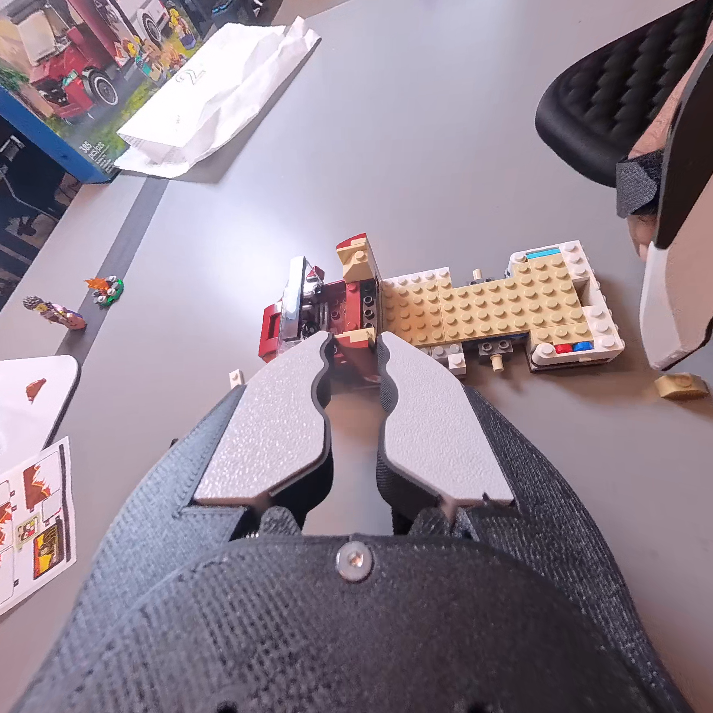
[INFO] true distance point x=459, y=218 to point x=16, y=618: 39 cm
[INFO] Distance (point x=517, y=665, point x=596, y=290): 16 cm
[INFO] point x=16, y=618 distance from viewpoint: 19 cm
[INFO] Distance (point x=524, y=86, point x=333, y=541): 35 cm
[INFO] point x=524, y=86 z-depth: 24 cm
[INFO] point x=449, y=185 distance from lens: 23 cm
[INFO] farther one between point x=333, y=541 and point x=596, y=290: point x=596, y=290
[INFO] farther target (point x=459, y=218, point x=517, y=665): point x=459, y=218
